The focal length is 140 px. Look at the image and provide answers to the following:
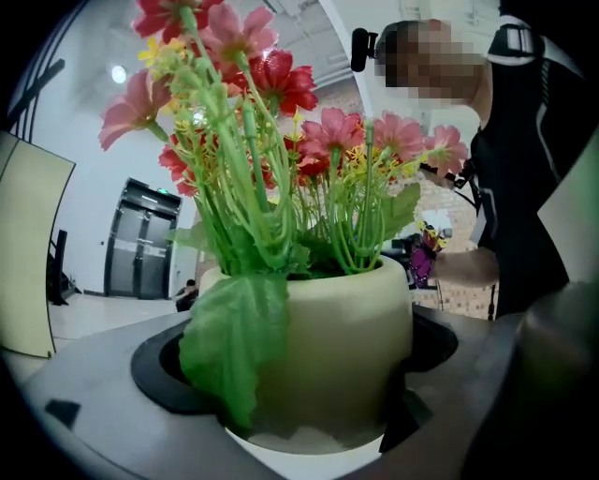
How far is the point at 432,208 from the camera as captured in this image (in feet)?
4.050

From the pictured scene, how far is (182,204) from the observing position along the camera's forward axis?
154.68 inches

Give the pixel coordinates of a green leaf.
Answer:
(235, 346)

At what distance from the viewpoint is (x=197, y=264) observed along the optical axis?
135.64 inches

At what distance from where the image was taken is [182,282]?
3.123m

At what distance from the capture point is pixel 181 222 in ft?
12.762

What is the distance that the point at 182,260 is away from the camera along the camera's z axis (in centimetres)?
324.4

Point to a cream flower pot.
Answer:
(341, 342)
